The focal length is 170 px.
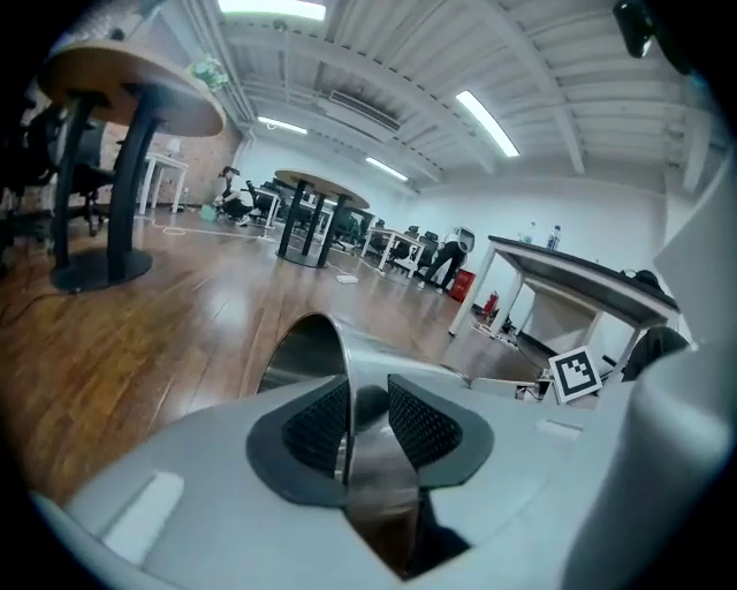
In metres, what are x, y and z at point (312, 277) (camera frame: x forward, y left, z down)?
(1.291, 0.426, -0.106)

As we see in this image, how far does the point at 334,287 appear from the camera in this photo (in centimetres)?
124.0

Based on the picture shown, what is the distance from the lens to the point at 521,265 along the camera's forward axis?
3.708ft

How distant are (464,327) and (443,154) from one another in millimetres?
4027

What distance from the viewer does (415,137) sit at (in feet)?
9.859

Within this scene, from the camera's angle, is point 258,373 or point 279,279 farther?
point 279,279

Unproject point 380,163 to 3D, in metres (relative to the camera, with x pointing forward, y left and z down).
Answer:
(3.788, -0.308, -3.222)

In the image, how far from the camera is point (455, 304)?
7.978ft

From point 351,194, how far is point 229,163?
4877mm

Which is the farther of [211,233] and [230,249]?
[211,233]

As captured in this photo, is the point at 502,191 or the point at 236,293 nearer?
the point at 236,293

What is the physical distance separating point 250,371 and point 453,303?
256.0 cm

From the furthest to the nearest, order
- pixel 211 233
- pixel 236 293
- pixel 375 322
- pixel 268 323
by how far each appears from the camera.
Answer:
pixel 211 233 > pixel 375 322 > pixel 236 293 > pixel 268 323

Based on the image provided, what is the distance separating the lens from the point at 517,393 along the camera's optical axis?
16.5 centimetres

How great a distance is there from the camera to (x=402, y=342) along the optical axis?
82.0 cm

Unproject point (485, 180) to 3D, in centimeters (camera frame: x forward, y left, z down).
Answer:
(286.7, -244.9, -232.1)

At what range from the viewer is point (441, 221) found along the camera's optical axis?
3953 millimetres

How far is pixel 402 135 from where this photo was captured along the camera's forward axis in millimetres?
3071

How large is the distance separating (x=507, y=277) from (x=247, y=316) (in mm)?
3362

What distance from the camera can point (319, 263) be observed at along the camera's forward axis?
1.660m

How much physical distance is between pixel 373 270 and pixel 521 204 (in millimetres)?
2811

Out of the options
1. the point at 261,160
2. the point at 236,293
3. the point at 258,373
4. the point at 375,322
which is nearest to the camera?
the point at 258,373

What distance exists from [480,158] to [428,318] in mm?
3250
